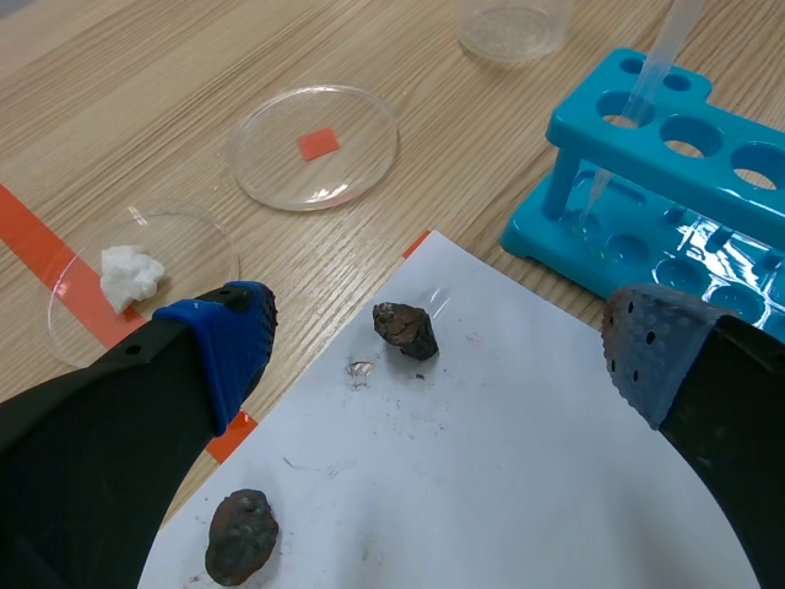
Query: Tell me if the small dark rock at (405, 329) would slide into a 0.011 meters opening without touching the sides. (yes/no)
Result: No.
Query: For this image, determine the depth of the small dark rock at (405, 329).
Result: About 18.4 centimeters.
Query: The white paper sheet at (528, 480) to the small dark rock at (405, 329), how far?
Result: About 7.0 centimeters.
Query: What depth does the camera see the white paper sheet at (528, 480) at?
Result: About 17.2 centimeters.
